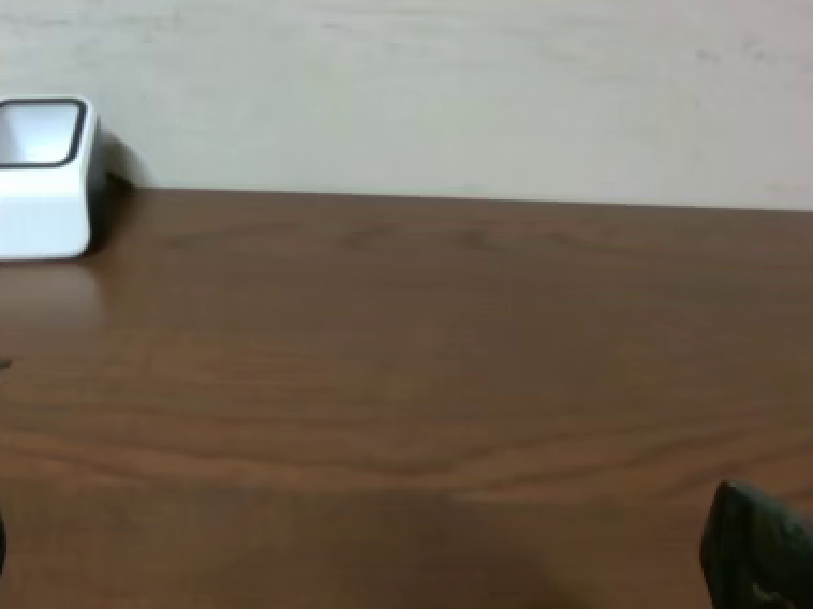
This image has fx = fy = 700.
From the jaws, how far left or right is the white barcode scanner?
Left: 214 mm
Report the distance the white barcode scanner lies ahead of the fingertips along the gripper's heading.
389 mm
